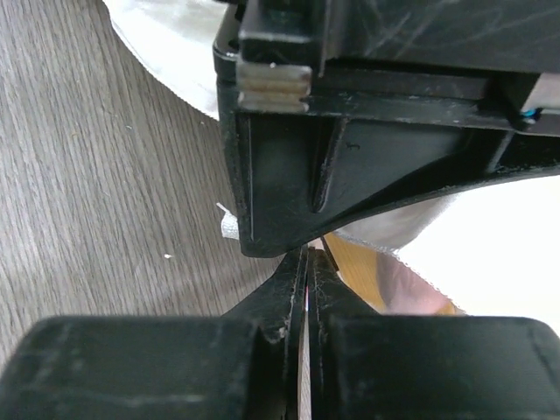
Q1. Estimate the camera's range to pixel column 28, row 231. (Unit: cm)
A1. It's roughly 17.2 cm from the lens.

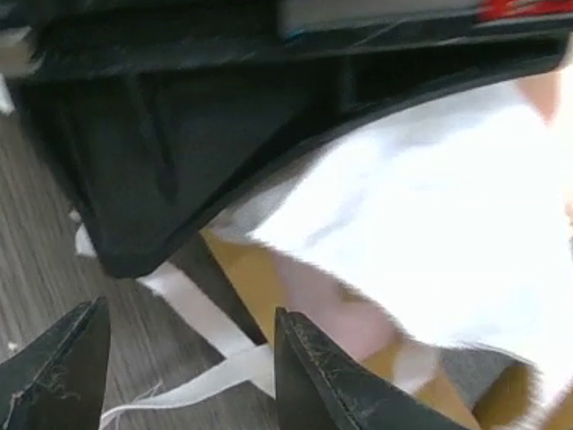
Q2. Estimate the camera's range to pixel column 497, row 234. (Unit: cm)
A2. It's roughly 13.7 cm from the lens.

